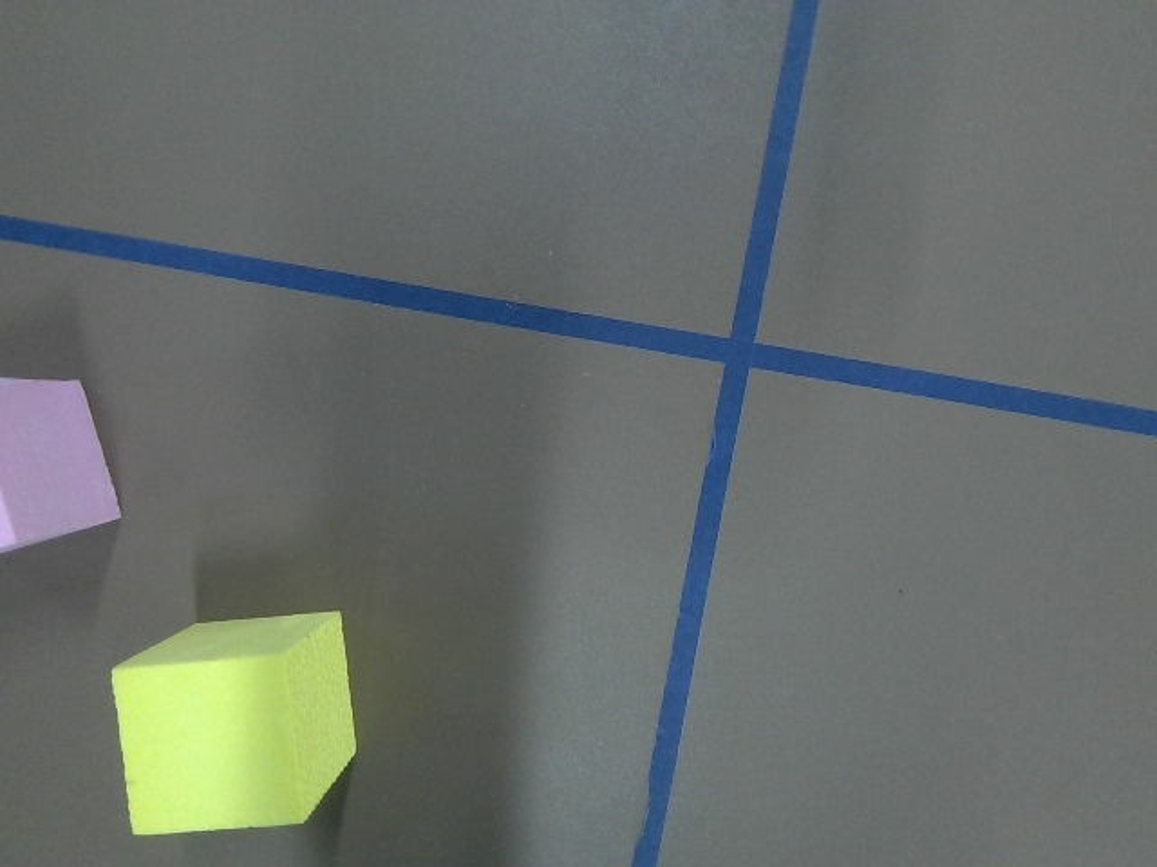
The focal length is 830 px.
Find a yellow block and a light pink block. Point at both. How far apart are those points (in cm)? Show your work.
Yellow block: at (234, 721), depth ≈ 28.5 cm
Light pink block: at (51, 459), depth ≈ 31.7 cm
Difference across the image ≈ 12.2 cm
Depth difference = 31.7 - 28.5 = 3.2 cm
Distance = √(difference across the image² + depth difference²) = √(12.2² + 3.2²) = 12.6 cm
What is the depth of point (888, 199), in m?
0.338
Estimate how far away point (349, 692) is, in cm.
35.2
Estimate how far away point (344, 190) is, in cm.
34.2
